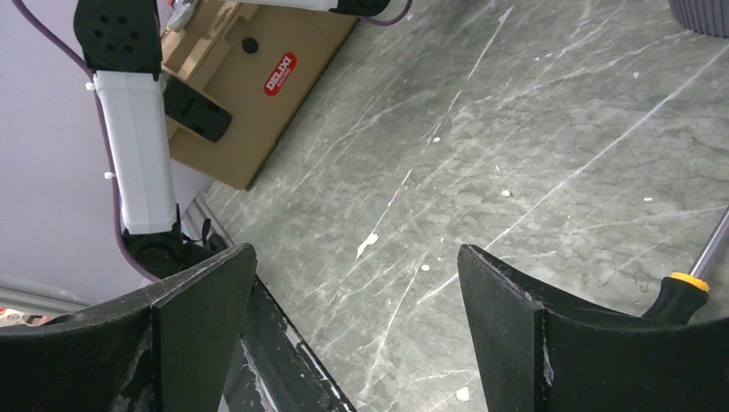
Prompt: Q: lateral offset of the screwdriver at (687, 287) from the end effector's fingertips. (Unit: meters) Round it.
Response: Right 0.17 meters.

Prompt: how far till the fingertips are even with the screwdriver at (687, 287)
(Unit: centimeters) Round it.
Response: Around 1 centimeter.

